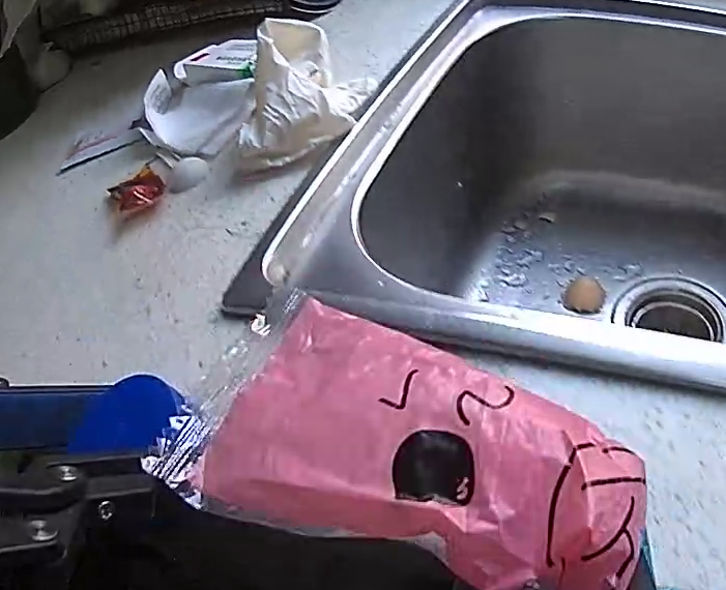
distance camera point 236,214
Answer: It's 372 millimeters away.
Point 614,17 is how far from the camera?
Answer: 466 millimeters from the camera.
Which lies at a shorter distance from the camera: point 266,118 or point 440,100?
Answer: Point 266,118 is closest.
Point 466,110 — depth?
Answer: 478 millimeters, roughly.
